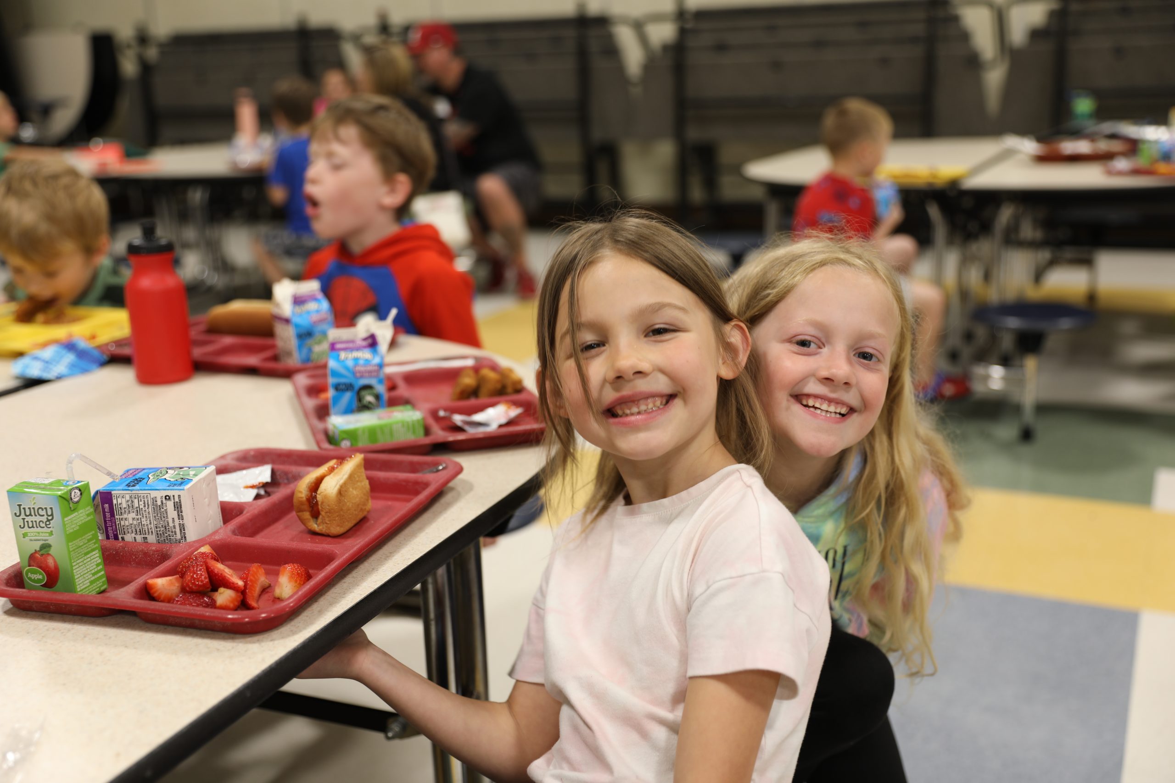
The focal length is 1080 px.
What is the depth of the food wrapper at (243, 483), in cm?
130.4
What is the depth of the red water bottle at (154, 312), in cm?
174.3
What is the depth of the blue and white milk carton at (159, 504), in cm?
114.6
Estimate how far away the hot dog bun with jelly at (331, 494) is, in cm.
118.6
